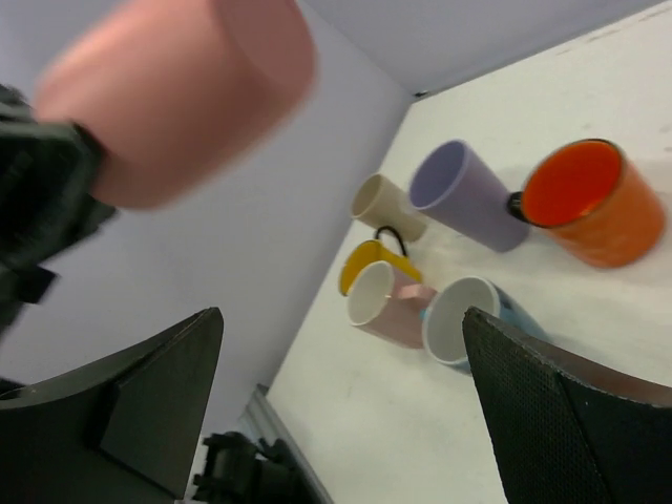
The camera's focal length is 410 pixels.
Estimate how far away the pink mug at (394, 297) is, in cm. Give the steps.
True size ≈ 7.4 cm
Opposite edges: (379, 336), (404, 274)
Size in pixels = √((404 − 379)² + (336 − 274)²) = 67 px
Depth = focal length × true size ÷ size in pixels = 410 × 7.4 ÷ 67 = 45.3 cm
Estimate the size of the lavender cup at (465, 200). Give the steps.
True size ≈ 14.1 cm
Opposite edges: (425, 160), (513, 248)
Size in pixels = √((513 − 425)² + (248 − 160)²) = 124 px
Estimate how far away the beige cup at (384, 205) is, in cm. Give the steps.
True size ≈ 11.9 cm
Opposite edges: (357, 192), (426, 225)
Size in pixels = √((426 − 357)² + (225 − 192)²) = 76 px
Depth = focal length × true size ÷ size in pixels = 410 × 11.9 ÷ 76 = 64.2 cm
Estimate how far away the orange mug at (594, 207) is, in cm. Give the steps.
True size ≈ 8.4 cm
Opposite edges: (565, 248), (629, 161)
Size in pixels = √((629 − 565)² + (248 − 161)²) = 108 px
Depth = focal length × true size ÷ size in pixels = 410 × 8.4 ÷ 108 = 31.9 cm
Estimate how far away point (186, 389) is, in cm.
11.5
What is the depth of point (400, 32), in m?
0.78
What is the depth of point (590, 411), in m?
0.07
